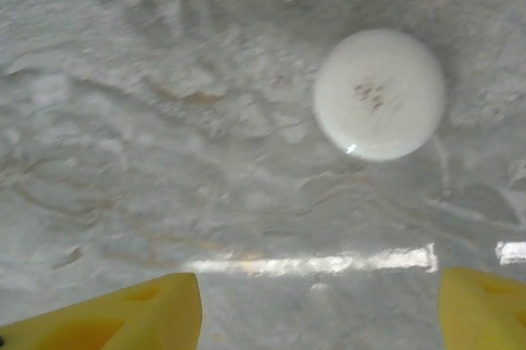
### would the white puck @ 379,96 be more than 2.2 centimeters across
Yes or no?
yes

